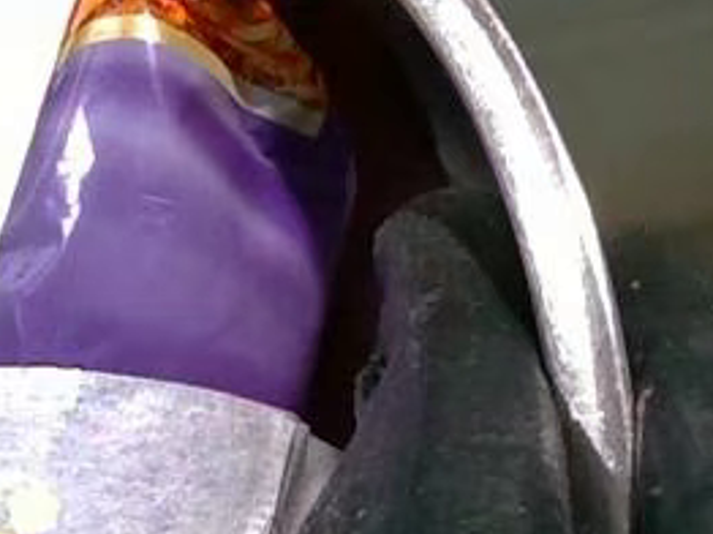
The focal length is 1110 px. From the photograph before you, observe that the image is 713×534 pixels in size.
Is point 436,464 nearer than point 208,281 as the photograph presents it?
Yes

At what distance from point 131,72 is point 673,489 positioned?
0.07 metres

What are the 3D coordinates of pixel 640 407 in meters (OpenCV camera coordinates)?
(0.019, 0.009, 0.072)

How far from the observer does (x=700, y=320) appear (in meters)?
0.08

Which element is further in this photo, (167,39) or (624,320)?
(167,39)

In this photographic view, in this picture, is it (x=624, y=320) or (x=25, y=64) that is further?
(x=25, y=64)

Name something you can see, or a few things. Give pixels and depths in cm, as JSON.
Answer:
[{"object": "purple snack packet", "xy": [118, 265], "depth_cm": 10.9}]

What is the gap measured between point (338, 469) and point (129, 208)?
0.04m

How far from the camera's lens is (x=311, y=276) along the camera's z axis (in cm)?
11.7

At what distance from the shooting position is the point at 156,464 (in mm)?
105

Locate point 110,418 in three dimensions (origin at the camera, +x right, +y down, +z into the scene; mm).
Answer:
(-23, 14, 106)

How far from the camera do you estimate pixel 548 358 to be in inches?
2.96

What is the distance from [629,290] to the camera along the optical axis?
84 millimetres

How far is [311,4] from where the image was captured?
12.6 centimetres

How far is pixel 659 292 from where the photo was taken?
81mm

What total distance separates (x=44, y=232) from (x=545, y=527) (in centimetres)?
6.7

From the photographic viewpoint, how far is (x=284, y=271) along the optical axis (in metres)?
0.12
